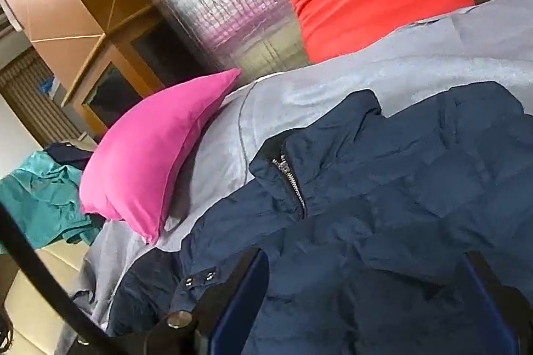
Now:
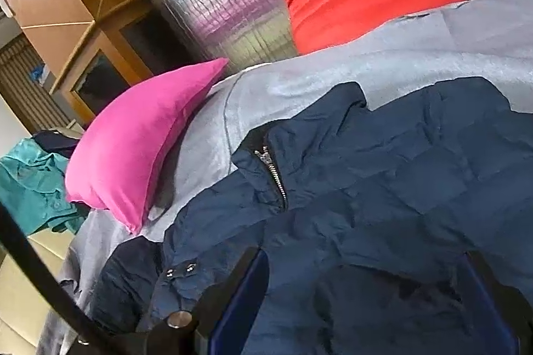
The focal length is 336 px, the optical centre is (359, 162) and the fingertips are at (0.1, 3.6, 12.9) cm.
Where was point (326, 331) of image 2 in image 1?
[351, 335]
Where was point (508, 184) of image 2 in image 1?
[525, 185]
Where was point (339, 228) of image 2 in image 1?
[360, 234]
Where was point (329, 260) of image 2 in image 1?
[350, 265]
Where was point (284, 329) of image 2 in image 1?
[309, 333]
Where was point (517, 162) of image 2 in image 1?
[532, 164]
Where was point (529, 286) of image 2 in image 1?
out of view
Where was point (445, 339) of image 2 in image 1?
[467, 339]
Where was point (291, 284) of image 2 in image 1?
[312, 288]
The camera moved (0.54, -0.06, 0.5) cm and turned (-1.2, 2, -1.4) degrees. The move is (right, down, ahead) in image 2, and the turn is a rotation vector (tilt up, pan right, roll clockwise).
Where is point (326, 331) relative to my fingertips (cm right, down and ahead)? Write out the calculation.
Match in image 1: (351, 335)
Lens distortion: too large to triangulate
Depth ≈ 19.4 cm
Right of the camera ≈ -2.1 cm
Down from the camera ≈ 10.8 cm
From the fingertips = (right, down, depth) − fingertips = (-2.1, 10.8, 19.4) − (0.1, 3.6, 12.9) = (-2.2, 7.2, 6.5) cm
Would closing now pinch that exact spot? no
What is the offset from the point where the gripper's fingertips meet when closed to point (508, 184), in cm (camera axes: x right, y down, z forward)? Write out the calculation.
Match in image 1: (525, 185)
Lens distortion: too large to triangulate
Depth ≈ 19.5 cm
Right of the camera ≈ 9.3 cm
Down from the camera ≈ 1.4 cm
From the fingertips = (right, down, depth) − fingertips = (9.3, 1.4, 19.5) − (0.1, 3.6, 12.9) = (9.2, -2.2, 6.6) cm
Would closing now pinch that exact spot? no
